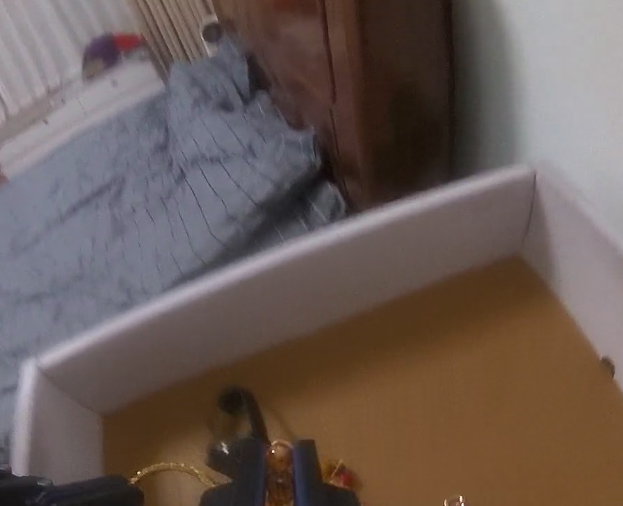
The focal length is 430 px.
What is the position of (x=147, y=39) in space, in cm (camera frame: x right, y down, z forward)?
(-102.5, -147.1, 244.9)

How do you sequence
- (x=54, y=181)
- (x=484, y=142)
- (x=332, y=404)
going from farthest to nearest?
(x=54, y=181), (x=484, y=142), (x=332, y=404)

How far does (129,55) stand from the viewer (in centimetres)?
260.4

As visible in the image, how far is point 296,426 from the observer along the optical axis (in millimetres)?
310

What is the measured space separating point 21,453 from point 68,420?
2.80 inches

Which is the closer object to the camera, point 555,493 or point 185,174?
point 555,493

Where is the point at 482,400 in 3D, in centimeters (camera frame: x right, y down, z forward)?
(13.2, 10.6, 29.2)

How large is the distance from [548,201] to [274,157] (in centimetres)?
57.0

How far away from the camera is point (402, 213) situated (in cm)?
31.8

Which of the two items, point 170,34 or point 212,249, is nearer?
point 212,249

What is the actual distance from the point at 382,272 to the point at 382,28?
0.897 ft

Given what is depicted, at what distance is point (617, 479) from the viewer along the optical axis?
21.6 centimetres

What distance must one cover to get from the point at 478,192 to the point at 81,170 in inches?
62.72

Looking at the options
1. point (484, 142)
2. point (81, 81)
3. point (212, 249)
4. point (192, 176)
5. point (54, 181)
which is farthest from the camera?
point (81, 81)

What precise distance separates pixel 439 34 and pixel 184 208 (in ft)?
2.344

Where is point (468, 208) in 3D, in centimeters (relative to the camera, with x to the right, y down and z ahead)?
(12.7, -3.9, 33.1)

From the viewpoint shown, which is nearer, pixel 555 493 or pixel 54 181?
pixel 555 493

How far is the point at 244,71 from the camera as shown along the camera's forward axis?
4.684 ft

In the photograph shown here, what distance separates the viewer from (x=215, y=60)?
167.9 cm

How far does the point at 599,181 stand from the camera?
0.332m

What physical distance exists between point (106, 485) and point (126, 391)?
185mm

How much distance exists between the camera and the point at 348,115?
21.29 inches

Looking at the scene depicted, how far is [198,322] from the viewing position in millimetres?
322
